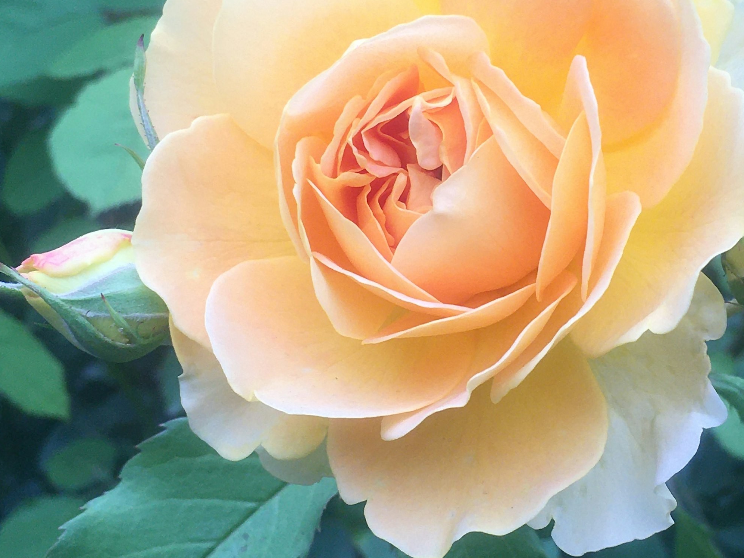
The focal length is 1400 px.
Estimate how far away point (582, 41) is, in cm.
17.9
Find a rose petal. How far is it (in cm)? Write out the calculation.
Pixel: (475, 458)
Endpoints: (349, 500), (605, 408)
Apparent size = sqrt((605 - 349)**2 + (500 - 408)**2) = 272 px
Real size ~ 3.3 cm
Distance from the camera = focal length * real size / apparent size = 1400 * 3.3 / 272 = 17.0 cm
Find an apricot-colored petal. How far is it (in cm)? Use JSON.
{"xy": [683, 229], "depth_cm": 17.2}
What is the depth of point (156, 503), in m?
0.204
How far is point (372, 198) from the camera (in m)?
0.176
